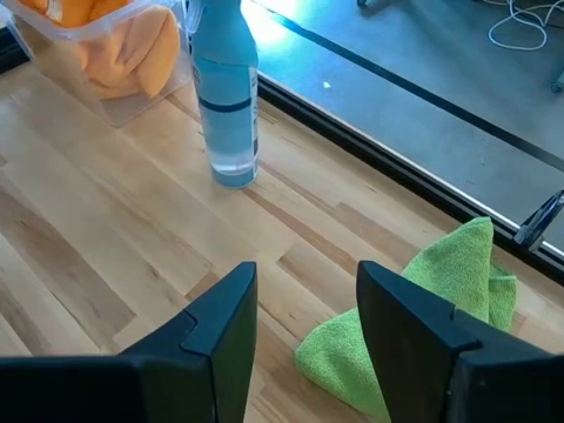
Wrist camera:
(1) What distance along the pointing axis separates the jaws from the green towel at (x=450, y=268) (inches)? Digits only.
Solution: 9.3
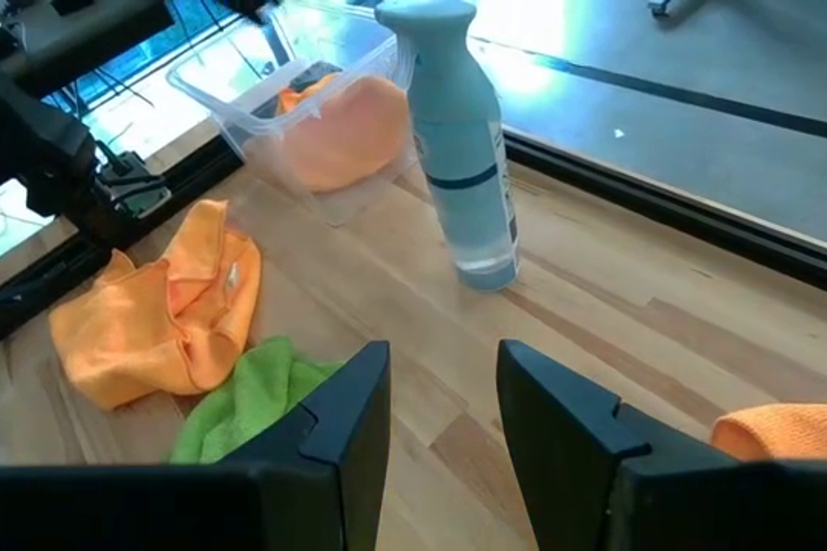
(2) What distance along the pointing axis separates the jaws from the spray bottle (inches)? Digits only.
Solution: 8.6
